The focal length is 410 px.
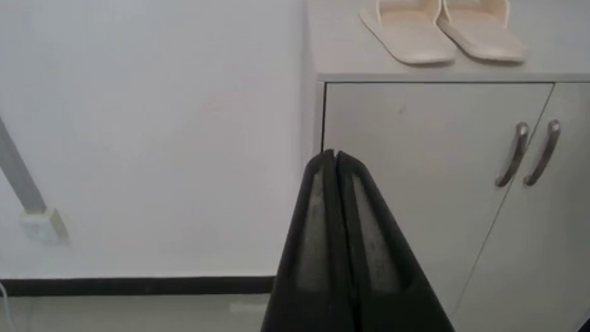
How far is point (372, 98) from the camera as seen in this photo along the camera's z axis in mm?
417

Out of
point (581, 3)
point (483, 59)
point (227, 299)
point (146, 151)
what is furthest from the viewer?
point (227, 299)

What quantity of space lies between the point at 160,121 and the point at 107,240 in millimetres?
346

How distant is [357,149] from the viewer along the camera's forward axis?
452mm

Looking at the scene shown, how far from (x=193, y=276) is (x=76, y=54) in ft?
1.84

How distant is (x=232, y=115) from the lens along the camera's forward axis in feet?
2.39

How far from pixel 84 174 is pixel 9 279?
0.41m

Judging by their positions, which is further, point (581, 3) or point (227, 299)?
point (227, 299)

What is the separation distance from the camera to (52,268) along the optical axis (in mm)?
945

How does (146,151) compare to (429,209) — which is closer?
(429,209)

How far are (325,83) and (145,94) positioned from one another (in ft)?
1.35

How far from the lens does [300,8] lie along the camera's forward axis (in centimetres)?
63.0

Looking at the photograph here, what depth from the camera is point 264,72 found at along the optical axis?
685mm

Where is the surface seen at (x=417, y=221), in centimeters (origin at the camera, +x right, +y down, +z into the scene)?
(15.9, 7.4, 53.1)

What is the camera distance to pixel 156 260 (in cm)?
94.5

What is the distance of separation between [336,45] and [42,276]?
0.91m

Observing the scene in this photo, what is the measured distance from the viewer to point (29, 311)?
966 millimetres

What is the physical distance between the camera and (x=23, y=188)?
0.79 meters

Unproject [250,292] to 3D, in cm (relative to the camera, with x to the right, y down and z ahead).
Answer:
(-11.1, 31.7, 101.6)

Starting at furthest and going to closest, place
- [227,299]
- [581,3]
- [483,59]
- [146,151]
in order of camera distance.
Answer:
[227,299]
[146,151]
[581,3]
[483,59]

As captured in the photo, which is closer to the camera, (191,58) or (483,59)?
(483,59)

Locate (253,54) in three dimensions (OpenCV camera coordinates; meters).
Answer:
(-0.067, -0.179, 0.668)

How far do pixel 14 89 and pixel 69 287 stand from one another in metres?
0.51
